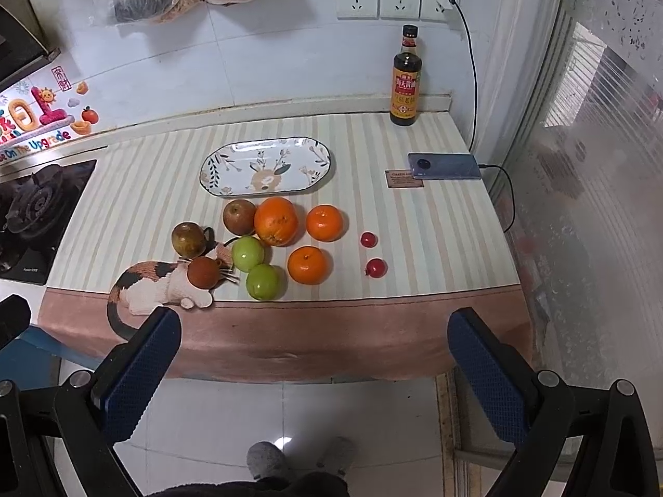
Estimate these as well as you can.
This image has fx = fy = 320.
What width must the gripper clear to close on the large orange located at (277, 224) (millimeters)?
73 mm.
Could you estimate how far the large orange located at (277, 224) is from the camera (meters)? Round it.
0.53 m.
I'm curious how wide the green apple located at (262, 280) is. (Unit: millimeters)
51 mm.
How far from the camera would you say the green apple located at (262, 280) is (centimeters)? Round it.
49 cm.
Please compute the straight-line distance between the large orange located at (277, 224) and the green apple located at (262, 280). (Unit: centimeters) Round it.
10 cm.
